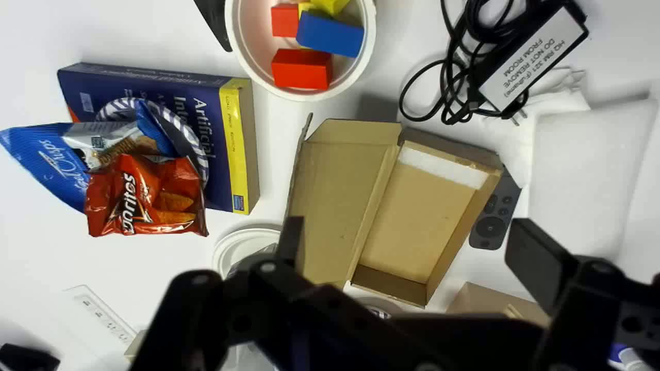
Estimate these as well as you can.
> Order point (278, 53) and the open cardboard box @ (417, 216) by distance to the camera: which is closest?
point (278, 53)
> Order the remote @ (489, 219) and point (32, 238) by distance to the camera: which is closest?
the remote @ (489, 219)
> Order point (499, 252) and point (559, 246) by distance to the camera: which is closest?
point (559, 246)
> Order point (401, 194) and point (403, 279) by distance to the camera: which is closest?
point (401, 194)
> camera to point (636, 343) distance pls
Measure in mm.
approx. 115 millimetres
